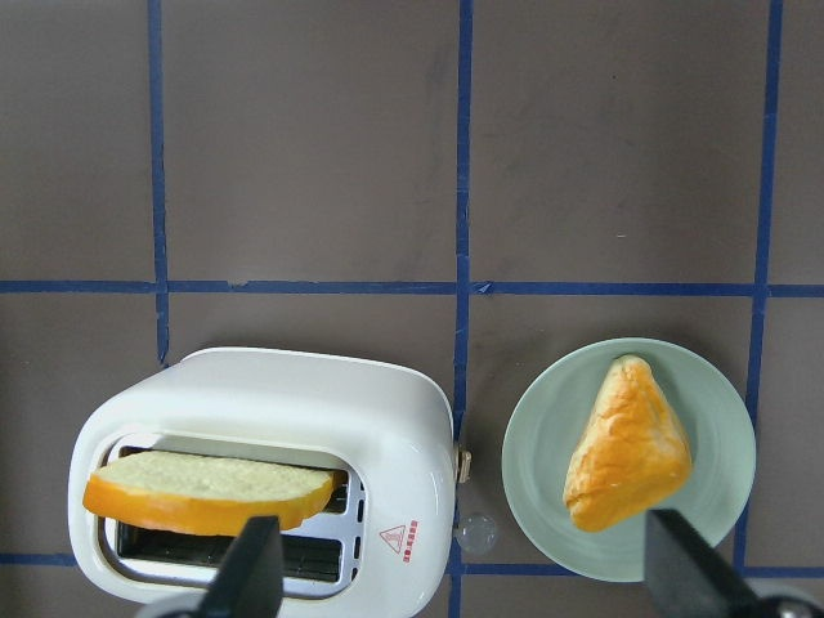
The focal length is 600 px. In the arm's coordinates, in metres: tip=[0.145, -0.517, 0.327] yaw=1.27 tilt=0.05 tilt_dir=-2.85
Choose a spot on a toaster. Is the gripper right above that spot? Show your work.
Toaster: pixel (370, 421)
Spot straight below the gripper: (443, 361)
Error right in the image ≈ -0.043 m
Error up in the image ≈ -0.012 m
Image right, in the arm's axes = (cos(yaw), sin(yaw)) = (cos(1.27), sin(1.27)) = (0.296, 0.955)
Image up, in the arm's axes = (-sin(yaw), cos(yaw)) = (-0.955, 0.296)
Move = error right × image right + error up × image up = -0.043 × (0.296, 0.955) + (-0.012) × (-0.955, 0.296) = (-0.001, -0.045) m
Goal = tip + move = (0.145, -0.517) + (-0.001, -0.045) = (0.144, -0.562) m
Length of the move = √((-0.001)² + (-0.045)²) = 0.045 m
Lined up (within 0.02 m)? 0.045 ≥ 0.02, so no
